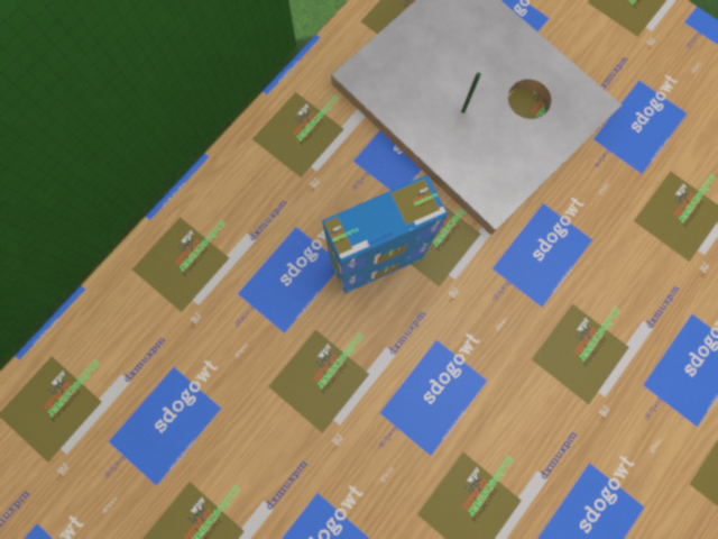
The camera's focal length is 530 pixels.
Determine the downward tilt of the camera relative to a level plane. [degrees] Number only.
79
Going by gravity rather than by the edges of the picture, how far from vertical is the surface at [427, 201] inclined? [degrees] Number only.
90
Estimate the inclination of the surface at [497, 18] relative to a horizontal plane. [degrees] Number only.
0
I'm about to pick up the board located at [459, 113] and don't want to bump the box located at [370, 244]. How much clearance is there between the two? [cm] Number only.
5.0
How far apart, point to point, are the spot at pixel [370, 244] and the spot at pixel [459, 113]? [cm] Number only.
20.9
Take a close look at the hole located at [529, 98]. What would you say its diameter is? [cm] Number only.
4.0
